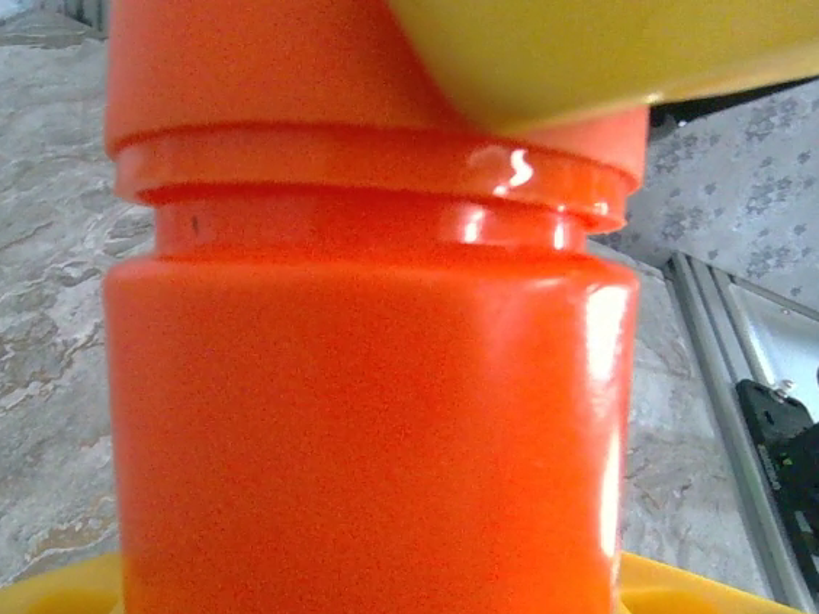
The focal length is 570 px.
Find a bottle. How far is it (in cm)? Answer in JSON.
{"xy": [355, 436], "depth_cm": 4.6}
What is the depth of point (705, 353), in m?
0.55
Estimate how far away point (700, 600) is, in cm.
6.7
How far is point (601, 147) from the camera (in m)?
0.05
